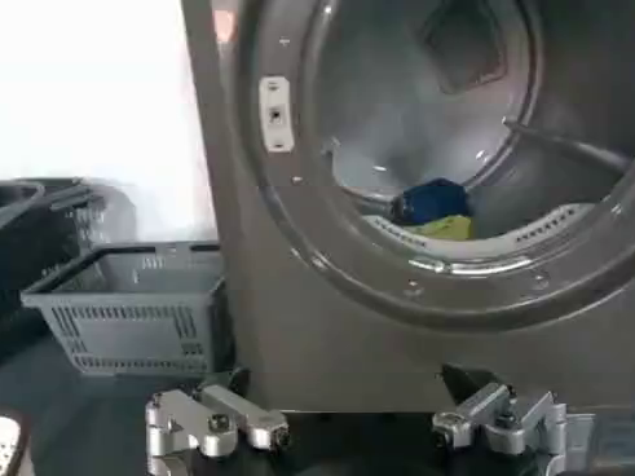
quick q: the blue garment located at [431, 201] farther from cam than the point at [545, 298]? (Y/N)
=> Y.
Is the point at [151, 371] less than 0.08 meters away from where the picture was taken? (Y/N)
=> N.
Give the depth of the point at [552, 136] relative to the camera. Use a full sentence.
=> In camera coordinates, the point at [552, 136] has a depth of 10.4 centimeters.
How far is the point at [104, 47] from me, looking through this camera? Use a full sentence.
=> In camera coordinates, the point at [104, 47] has a depth of 12.3 centimeters.
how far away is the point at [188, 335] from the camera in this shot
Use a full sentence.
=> The point at [188, 335] appears at a camera distance of 9.4 centimeters.
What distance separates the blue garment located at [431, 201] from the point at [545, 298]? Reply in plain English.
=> Straight-line distance, the blue garment located at [431, 201] to the point at [545, 298]: 6.0 centimeters.
